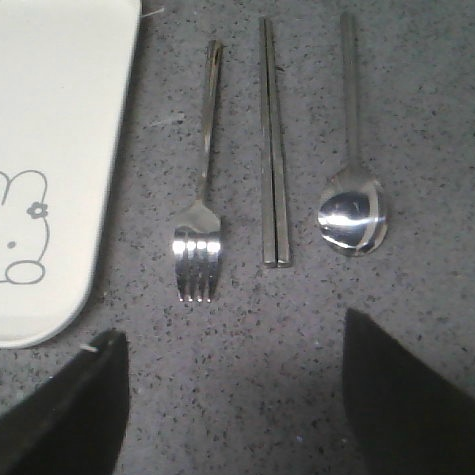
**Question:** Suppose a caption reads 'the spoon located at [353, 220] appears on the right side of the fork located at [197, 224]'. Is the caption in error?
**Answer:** No.

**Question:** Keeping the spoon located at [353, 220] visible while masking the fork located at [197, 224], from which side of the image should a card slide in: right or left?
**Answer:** Left.

